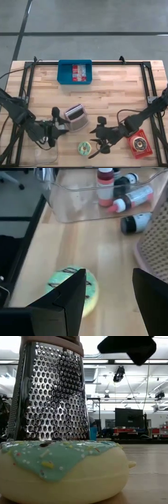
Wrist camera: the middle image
Prompt: Is the donut at pixel 58,278 on the left or right of the gripper as seen in the photo? Reply in plain English.
Response: Going by the photo, left.

Prompt: Within 3 cm, is the end effector aimed at the loose dark bottle at pixel 134,221?
Response: No.

Prompt: Tell me the distance from the viewpoint to the donut at pixel 58,278. Reply in plain English.
Response: Close to 23.0 cm.

Prompt: How much approach distance remains between the fingertips and the loose dark bottle at pixel 134,221? Reply in plain English.
Response: Something like 19.8 cm.

